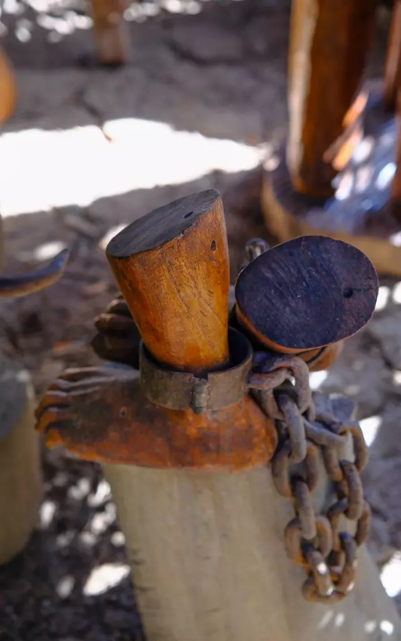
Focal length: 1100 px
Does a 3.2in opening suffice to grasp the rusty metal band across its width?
nope
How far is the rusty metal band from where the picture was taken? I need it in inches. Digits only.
42.8
